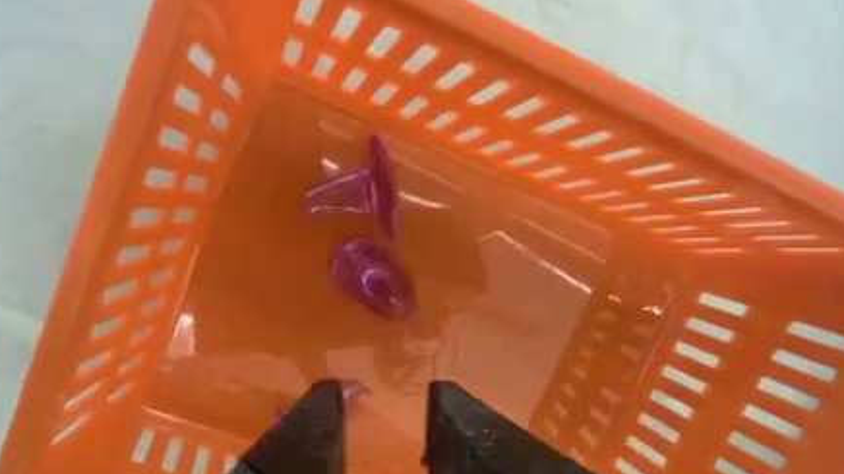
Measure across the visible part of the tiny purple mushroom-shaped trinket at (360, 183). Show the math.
Real size ≈ 1.8 cm
Edges: (352, 211), (376, 136)
Size in the image = √((376 − 352)² + (211 − 136)²) = 79 px
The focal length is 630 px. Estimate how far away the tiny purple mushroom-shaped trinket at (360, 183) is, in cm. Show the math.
Depth = focal length × real size ÷ size in the image = 630 × 1.8 ÷ 79 = 14.4 cm
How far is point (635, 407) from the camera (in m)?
0.168
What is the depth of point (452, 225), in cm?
15.5
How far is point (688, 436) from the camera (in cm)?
15.4
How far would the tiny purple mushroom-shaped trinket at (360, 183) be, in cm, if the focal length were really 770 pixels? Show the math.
Depth = focal length × real size ÷ size in the image = 770 × 1.8 ÷ 79 = 17.5 cm
